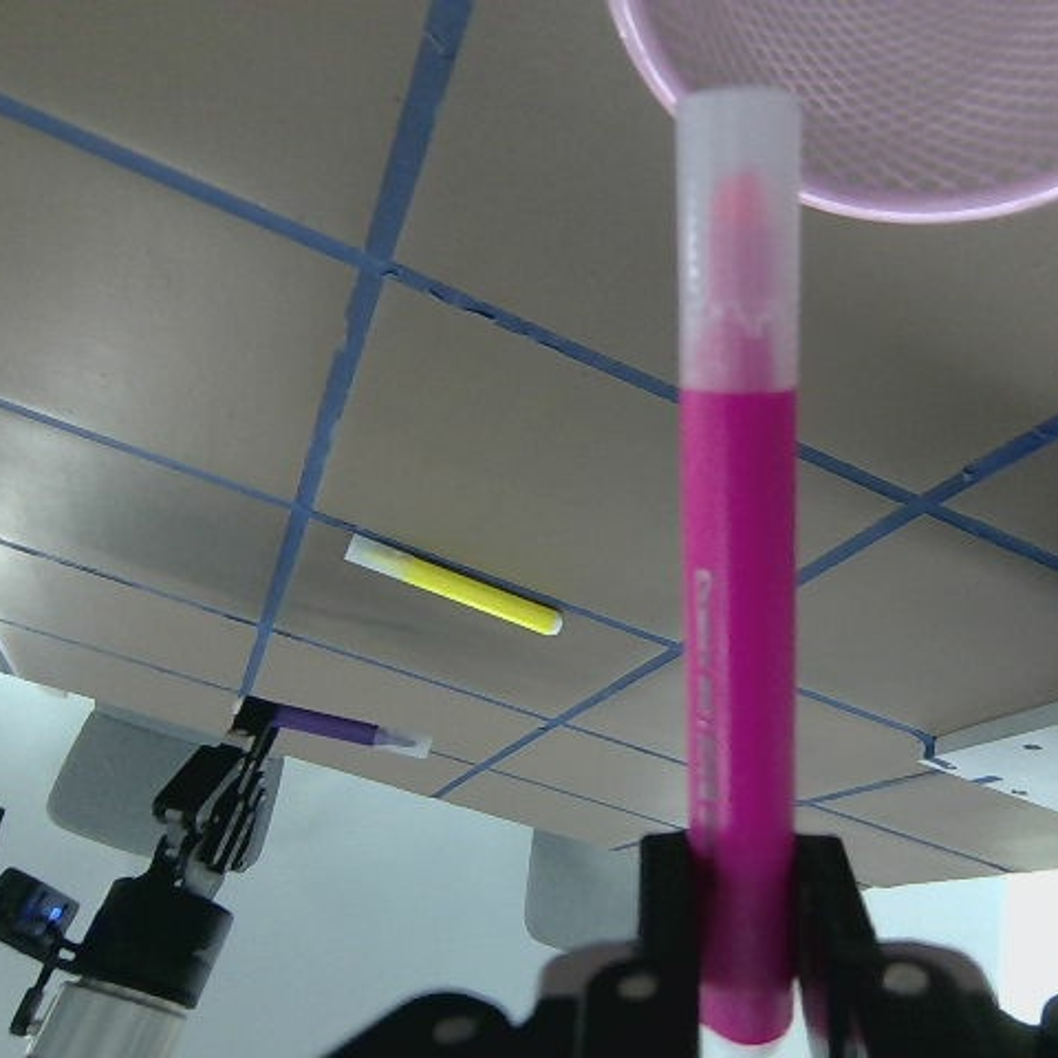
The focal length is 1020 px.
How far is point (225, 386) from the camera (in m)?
0.45
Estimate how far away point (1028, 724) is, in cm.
60.5
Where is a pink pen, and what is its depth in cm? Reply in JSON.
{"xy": [737, 133], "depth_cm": 12.1}
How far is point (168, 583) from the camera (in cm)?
69.6
